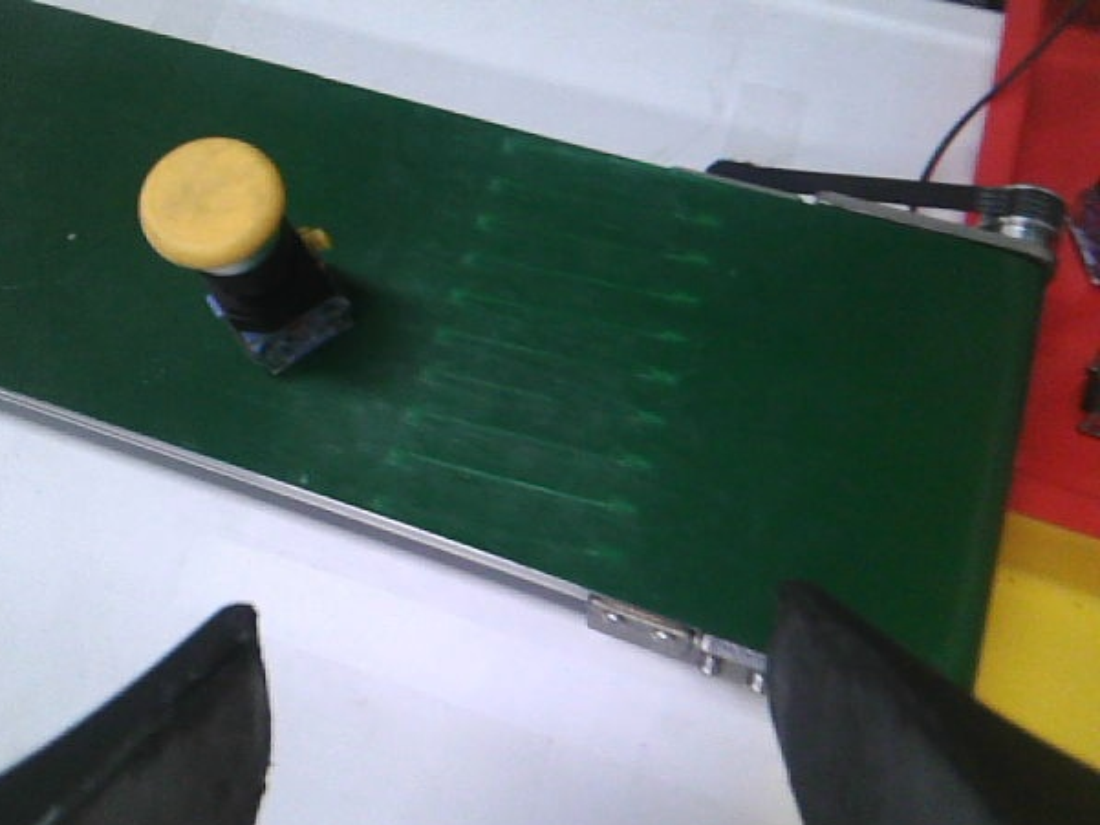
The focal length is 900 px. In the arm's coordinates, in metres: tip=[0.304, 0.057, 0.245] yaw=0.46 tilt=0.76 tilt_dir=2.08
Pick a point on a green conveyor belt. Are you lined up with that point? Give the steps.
Green conveyor belt: at (679, 392)
Where the gripper would land if it went straight down: (557, 749)
Error right in the picture ≈ 0.044 m
Error up in the picture ≈ 0.103 m
Picture right, in the arm's axes = (cos(yaw), sin(yaw)) = (cos(0.46), sin(0.46)) = (0.896, 0.444)
Picture up, in the arm's axes = (-sin(yaw), cos(yaw)) = (-0.444, 0.896)
Move = error right × picture right + error up × picture up = 0.044 × (0.896, 0.444) + 0.103 × (-0.444, 0.896) = (-0.006, 0.112) m
Goal = tip + move = (0.304, 0.057) + (-0.006, 0.112) = (0.298, 0.169) m
Distance to move = √((-0.006)² + 0.112²) = 0.112 m
Lined up (within 0.02 m)? 0.112 ≥ 0.02, so no
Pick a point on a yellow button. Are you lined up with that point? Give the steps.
Yellow button: at (215, 192)
Where the gripper would land if it went straight down: (557, 749)
Error right in the picture ≈ -0.081 m
Error up in the picture ≈ 0.129 m
Picture right, in the arm's axes = (cos(yaw), sin(yaw)) = (cos(0.46), sin(0.46)) = (0.896, 0.444)
Picture up, in the arm's axes = (-sin(yaw), cos(yaw)) = (-0.444, 0.896)
Move = error right × picture right + error up × picture up = -0.081 × (0.896, 0.444) + 0.129 × (-0.444, 0.896) = (-0.130, 0.080) m
Goal = tip + move = (0.304, 0.057) + (-0.130, 0.080) = (0.174, 0.137) m
Distance to move = √((-0.130)² + 0.080²) = 0.153 m
Lined up (within 0.02 m)? 0.153 ≥ 0.02, so no
